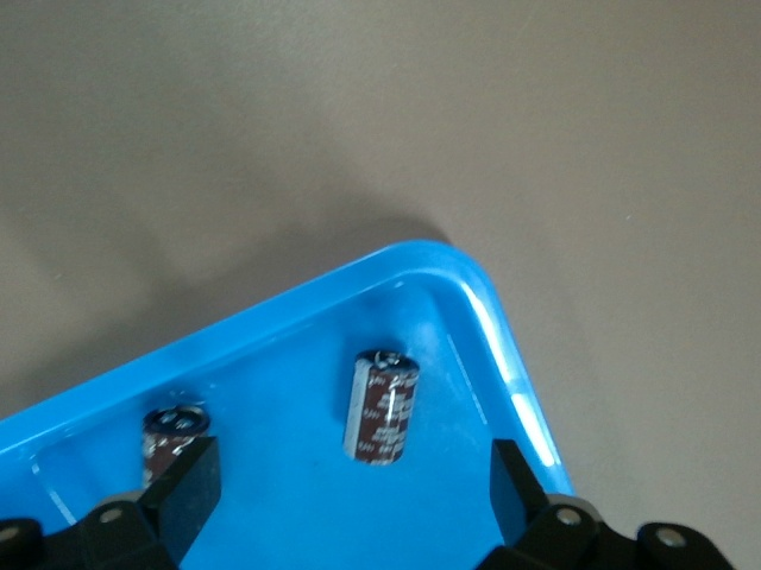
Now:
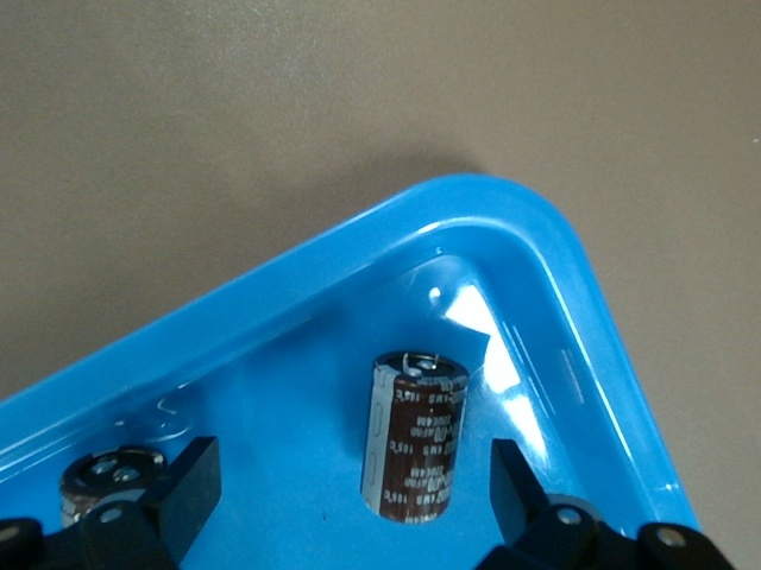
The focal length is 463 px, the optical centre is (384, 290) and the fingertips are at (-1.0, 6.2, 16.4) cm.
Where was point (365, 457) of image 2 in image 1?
[347, 419]
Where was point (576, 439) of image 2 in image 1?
[489, 412]
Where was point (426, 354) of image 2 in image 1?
[392, 352]
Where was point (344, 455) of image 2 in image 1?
[332, 417]
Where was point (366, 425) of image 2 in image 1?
[349, 398]
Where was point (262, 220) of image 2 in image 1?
[283, 255]
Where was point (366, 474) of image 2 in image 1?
[347, 430]
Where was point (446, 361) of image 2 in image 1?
[404, 358]
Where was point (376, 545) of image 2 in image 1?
[351, 480]
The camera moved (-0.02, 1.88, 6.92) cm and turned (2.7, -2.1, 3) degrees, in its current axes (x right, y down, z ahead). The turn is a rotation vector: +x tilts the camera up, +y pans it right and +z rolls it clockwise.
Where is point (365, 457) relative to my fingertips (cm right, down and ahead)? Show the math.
Match in image 1: (347, 419)
Lens distortion: small
Without the rotation = (347, 419) rotated by (-2.7, 2.1, -3) degrees = (371, 444)
Parallax in y = 444 - 457 = -13 px
Pixels from centre = 444 - 290 = 154 px
Depth = (focal length · move down - pixels from centre · move ahead) / parallax = (463 · 1.88 - 154 · 6.92) / (-13) = (870.44 - 1065.68) / (-13) = -195.24 / (-13) = 15.0 cm
Right of the camera = (x - centre x) · depth / focal length = (365 - 384) · 15.0 / 463 = -0.6 cm
Down from the camera = (y - centre y) · depth / focal length = (457 - 290) · 15.0 / 463 = 5.4 cm
Offset = (right, down, depth) - fingertips = (-0.6, 5.4, 15.0) - (-1.0, 6.2, 16.4) = (0.4, -0.8, -1.4) cm
Would the fingertips close on that exact spot? yes
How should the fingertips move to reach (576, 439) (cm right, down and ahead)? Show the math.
Match in image 1: (489, 412)
Lens distortion: small
Without the rotation = (489, 412) rotated by (-2.7, 2.1, -3) degrees = (516, 431)
Parallax in x = 516 - 576 = -60 px
Pixels from centre = 516 - 384 = 132 px
Depth = (focal length · move right - pixels from centre · move ahead) / parallax = (463 · (-0.02) - 132 · 6.92) / (-60) = (-9.26 - 913.44) / (-60) = -922.7 / (-60) = 15.4 cm
Right of the camera = (x - centre x) · depth / focal length = (576 - 384) · 15.4 / 463 = 6.4 cm
Down from the camera = (y - centre y) · depth / focal length = (439 - 290) · 15.4 / 463 = 5.0 cm
Offset = (right, down, depth) - fingertips = (6.4, 5.0, 15.4) - (-1.0, 6.2, 16.4) = (7.4, -1.2, -1.0) cm
Would the fingertips close on that exact spot? no
